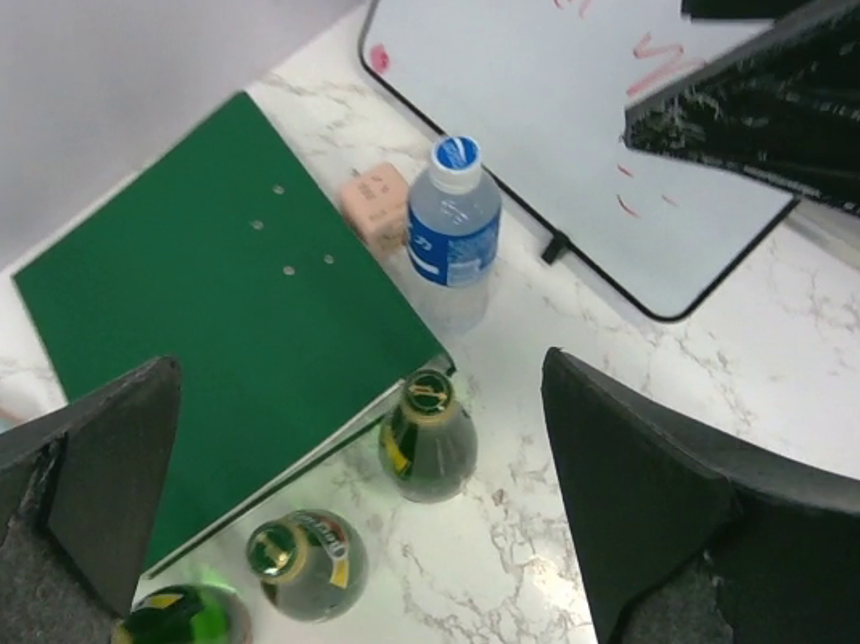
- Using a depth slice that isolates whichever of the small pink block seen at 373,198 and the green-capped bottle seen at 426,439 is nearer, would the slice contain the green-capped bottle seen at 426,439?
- yes
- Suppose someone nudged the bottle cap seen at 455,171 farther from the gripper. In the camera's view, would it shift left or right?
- right
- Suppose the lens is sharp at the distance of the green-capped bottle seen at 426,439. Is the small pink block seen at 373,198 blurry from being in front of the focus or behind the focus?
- behind the focus
